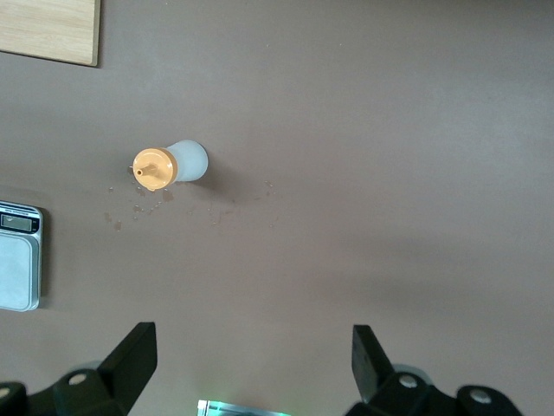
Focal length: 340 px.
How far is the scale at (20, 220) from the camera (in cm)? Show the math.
True size ≈ 19.9 cm
Edge pixels: (21, 204), (21, 311)
Size in the image = 311 − 204 = 107 px
Depth = focal length × true size / size in the image = 340 × 19.9 / 107 = 63.2 cm
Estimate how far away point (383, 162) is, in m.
0.579
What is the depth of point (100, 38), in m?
0.550
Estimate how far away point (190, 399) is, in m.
0.689
